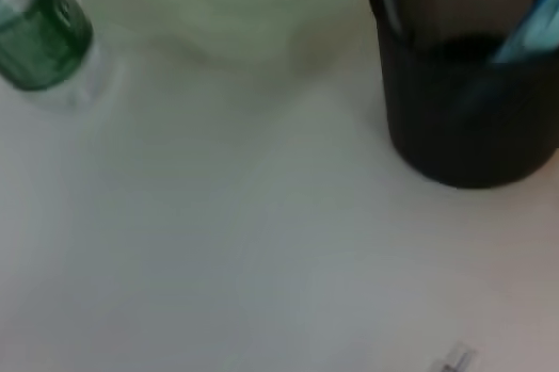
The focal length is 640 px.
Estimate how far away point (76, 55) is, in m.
0.367
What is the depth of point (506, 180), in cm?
28.7
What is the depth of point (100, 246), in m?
0.341
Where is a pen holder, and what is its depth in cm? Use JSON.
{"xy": [475, 122], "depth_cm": 24.9}
